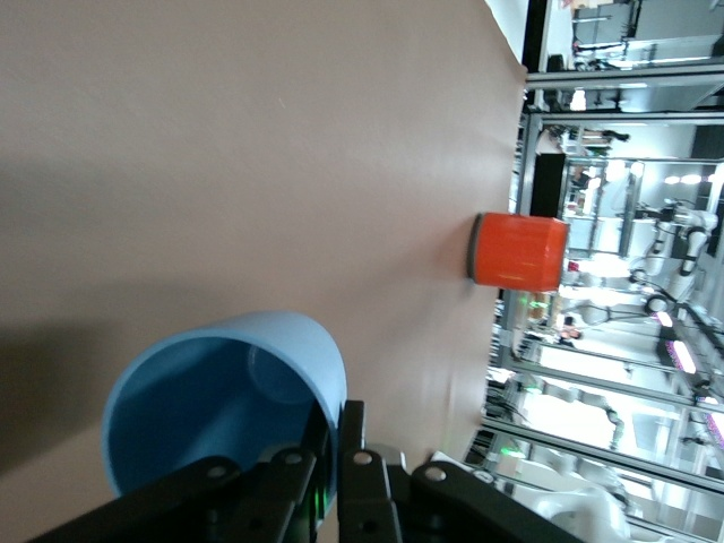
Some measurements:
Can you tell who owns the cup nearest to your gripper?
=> No, I can't tell from the photo who owns it.
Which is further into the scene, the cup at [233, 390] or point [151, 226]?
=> point [151, 226]
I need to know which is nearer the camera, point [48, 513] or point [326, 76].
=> point [48, 513]
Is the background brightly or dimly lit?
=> Brightly lit, with glaring lights.
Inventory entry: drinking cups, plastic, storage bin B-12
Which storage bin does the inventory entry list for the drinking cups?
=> Bin B-12.
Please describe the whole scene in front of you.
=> A light-blue cup is at my black gripper, and an orange-red cup stands farther away on a plain tan tabletop. Beyond the table is a bright, cluttered room with metal frames and white robot arms. The view is turned on its side.
